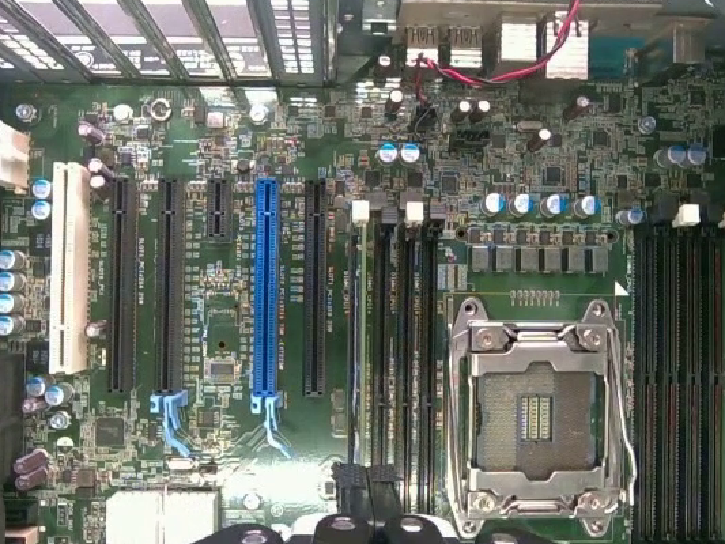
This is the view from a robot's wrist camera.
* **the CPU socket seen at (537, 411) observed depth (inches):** 9.3
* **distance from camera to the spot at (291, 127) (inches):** 9.3
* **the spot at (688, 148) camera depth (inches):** 9.5
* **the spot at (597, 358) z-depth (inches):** 9.1
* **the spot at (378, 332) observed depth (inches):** 9.1
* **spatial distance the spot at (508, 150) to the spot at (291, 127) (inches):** 3.8
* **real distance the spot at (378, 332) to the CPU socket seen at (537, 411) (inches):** 3.1
